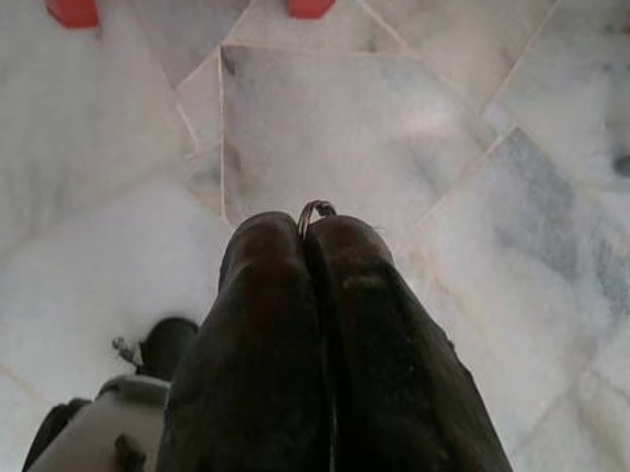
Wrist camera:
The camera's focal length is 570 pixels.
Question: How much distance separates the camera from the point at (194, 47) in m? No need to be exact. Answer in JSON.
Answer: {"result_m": 0.64}

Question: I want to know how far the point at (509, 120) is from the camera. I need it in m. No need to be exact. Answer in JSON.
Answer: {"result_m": 0.71}

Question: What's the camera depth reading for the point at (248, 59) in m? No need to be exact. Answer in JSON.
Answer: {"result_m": 0.65}

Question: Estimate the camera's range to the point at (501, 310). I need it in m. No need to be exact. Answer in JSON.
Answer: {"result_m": 0.70}

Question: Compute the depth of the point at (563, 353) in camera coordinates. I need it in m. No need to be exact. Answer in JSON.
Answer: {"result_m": 0.71}

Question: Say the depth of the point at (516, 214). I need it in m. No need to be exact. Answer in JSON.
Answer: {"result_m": 0.71}

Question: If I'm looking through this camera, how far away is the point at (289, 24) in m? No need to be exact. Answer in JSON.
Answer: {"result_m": 0.66}

